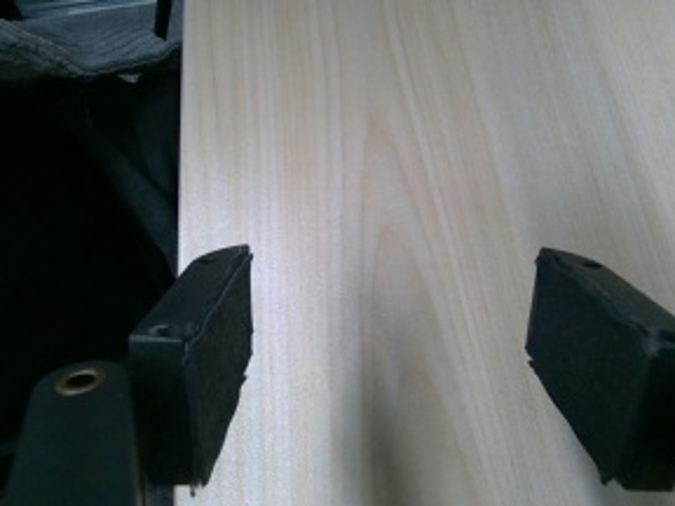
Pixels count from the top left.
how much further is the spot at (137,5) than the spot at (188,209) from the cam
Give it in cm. ~89.8 cm
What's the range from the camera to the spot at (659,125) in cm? ~16.3 cm
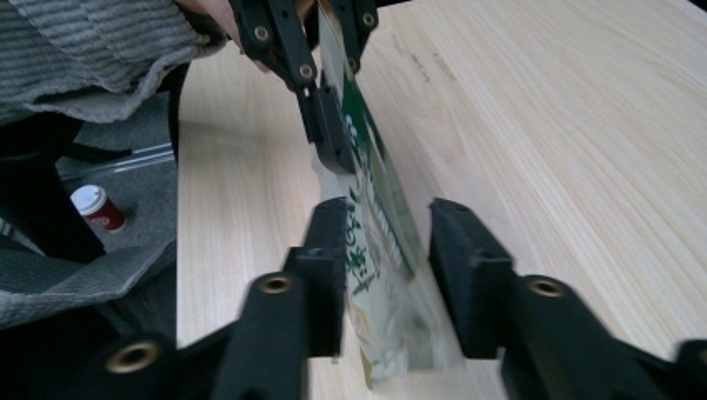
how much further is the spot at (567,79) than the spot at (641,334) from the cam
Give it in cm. ~13.3 cm
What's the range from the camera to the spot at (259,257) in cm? ~27.9 cm
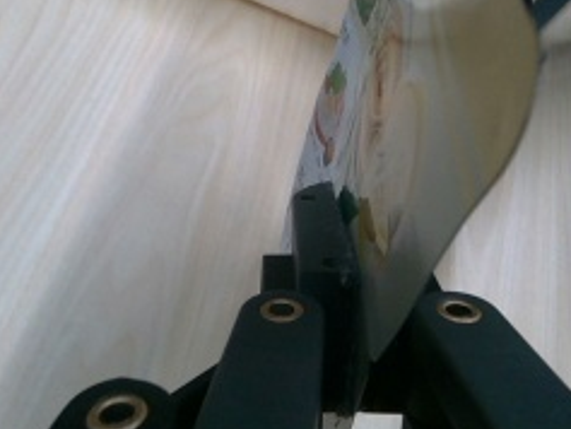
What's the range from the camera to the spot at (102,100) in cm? ~29.4 cm
